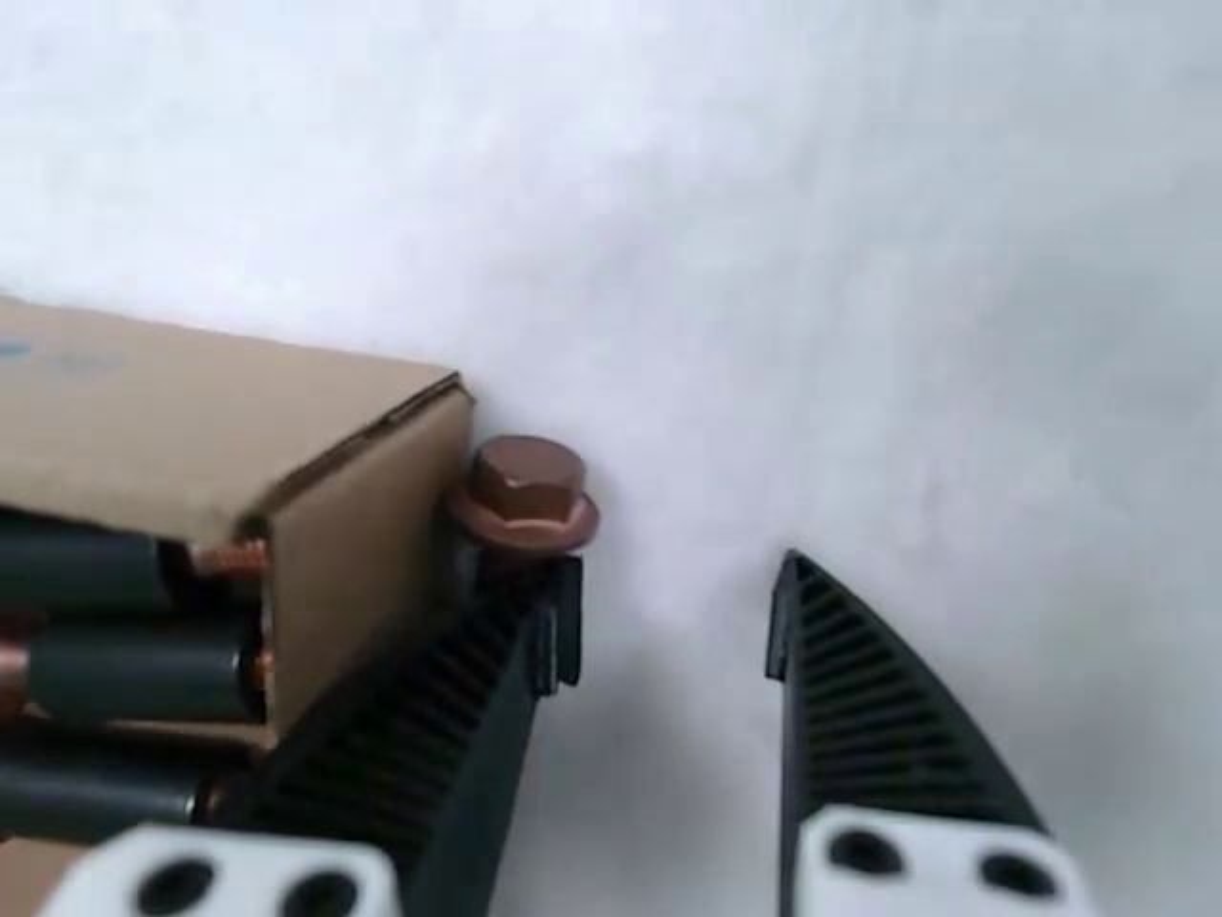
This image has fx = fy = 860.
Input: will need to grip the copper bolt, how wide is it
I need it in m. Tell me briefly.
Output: I'd say 0.020 m.
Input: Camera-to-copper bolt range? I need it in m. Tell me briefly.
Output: Maybe 0.114 m.
